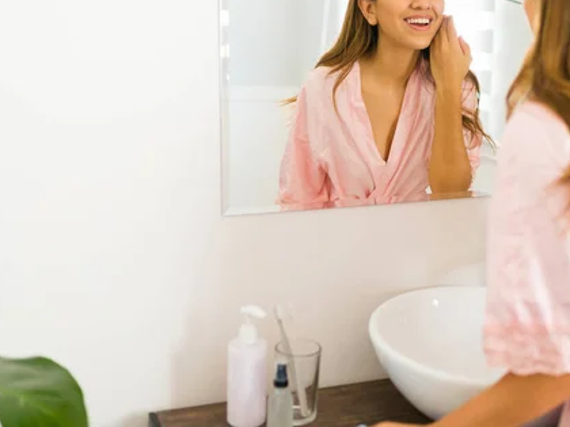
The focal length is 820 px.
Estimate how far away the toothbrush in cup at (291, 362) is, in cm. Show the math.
Edges: (274, 309), (307, 416)
True size ≈ 19.2 cm
Apparent size = √((307 - 274)² + (416 - 309)²) = 112 px
Distance = focal length × true size / apparent size = 820 × 19.2 / 112 = 140.6 cm
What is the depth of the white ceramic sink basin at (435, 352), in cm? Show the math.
Edges: (411, 290), (438, 418)
True size ≈ 24.7 cm
Apparent size = √((438 - 411)² + (418 - 290)²) = 131 px
Distance = focal length × true size / apparent size = 820 × 24.7 / 131 = 154.6 cm
